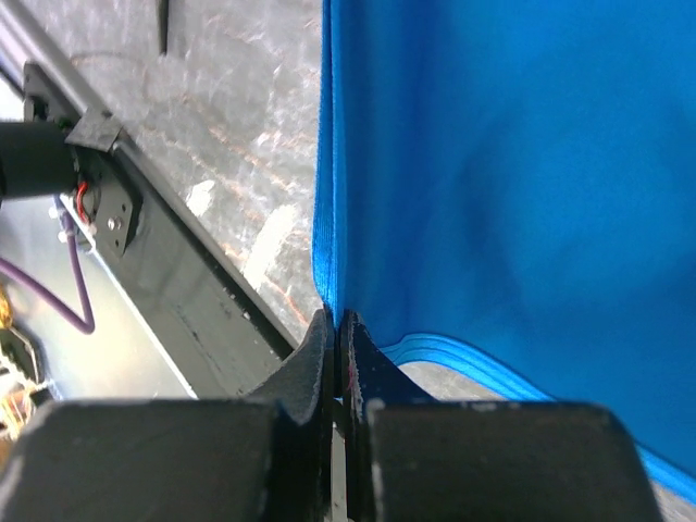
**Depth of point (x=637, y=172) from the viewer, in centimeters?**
The estimated depth of point (x=637, y=172) from the camera is 13.7 cm.

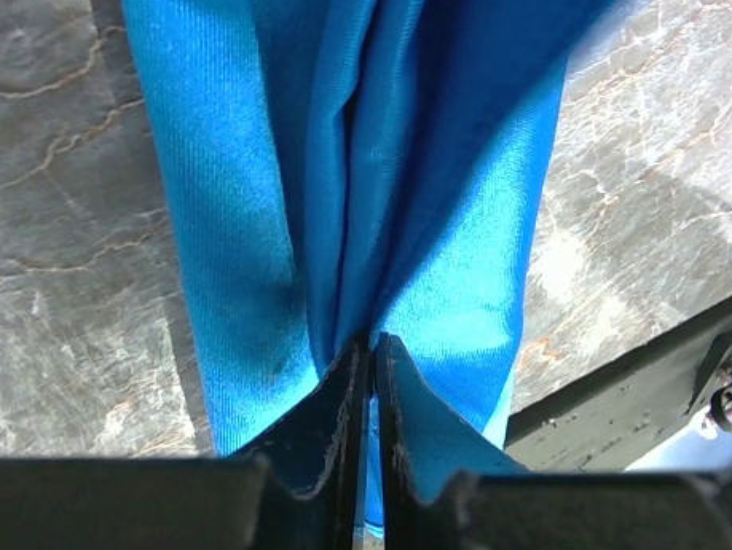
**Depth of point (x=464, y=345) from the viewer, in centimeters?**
The estimated depth of point (x=464, y=345) from the camera is 16.5 cm.

